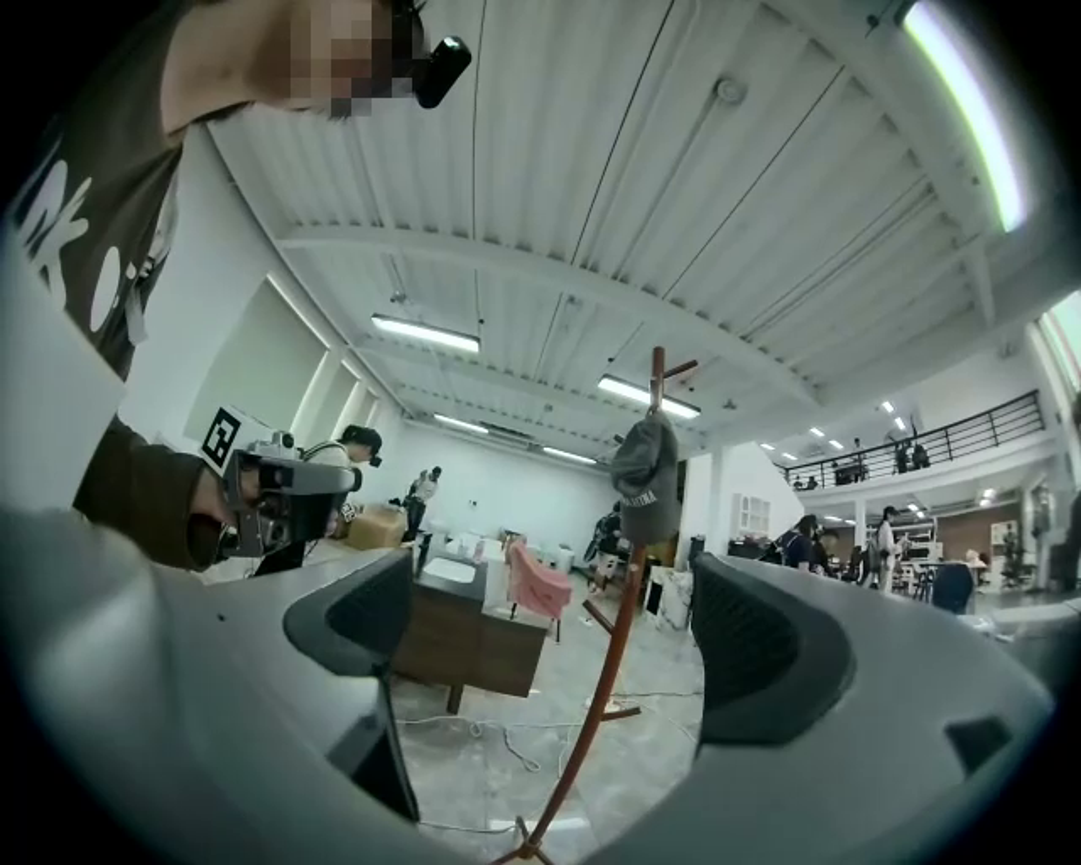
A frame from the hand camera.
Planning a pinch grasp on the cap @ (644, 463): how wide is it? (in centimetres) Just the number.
12.5

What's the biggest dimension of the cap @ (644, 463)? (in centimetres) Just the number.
25.3

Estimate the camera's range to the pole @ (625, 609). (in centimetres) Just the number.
45.5

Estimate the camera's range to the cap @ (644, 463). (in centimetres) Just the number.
46.8

